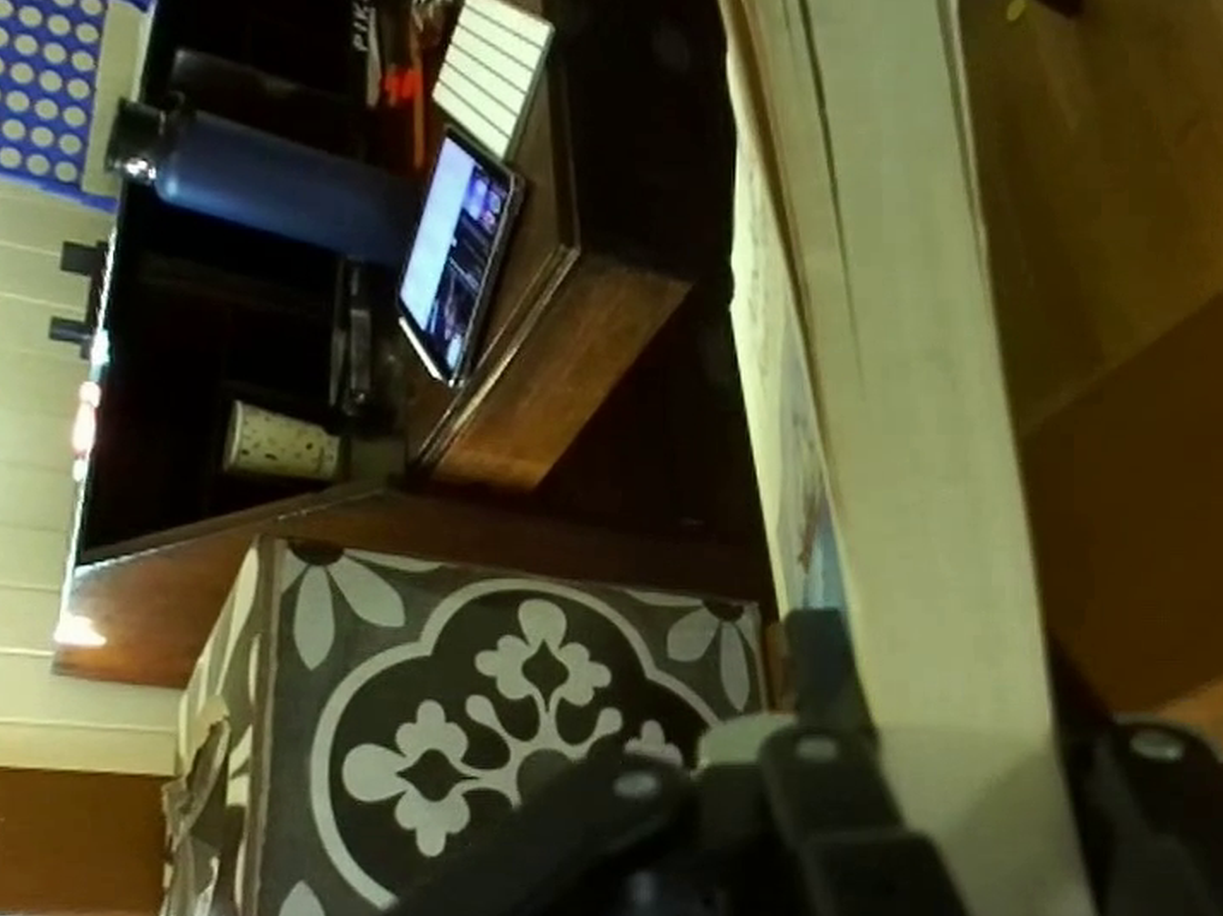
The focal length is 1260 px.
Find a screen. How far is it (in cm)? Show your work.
Location: (459, 259)
Edge pixels: (424, 364), (487, 152)
Span in the image = √((487 - 424)² + (364 - 152)²) = 221 px
Physical span ≈ 19.4 cm
Distance from the camera = focal length × physical span / span in the image = 1260 × 19.4 / 221 = 110.6 cm
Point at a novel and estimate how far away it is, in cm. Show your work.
Location: (922, 430)
Edge pixels: (824, 459), (1011, 420)
Span in the image = √((1011 - 824)² + (459 - 420)²) = 191 px
Physical span ≈ 2.1 cm
Distance from the camera = focal length × physical span / span in the image = 1260 × 2.1 / 191 = 13.9 cm
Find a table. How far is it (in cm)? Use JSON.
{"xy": [579, 367], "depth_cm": 106.3}
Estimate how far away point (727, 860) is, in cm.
12.0
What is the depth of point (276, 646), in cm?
26.3
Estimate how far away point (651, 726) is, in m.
0.29
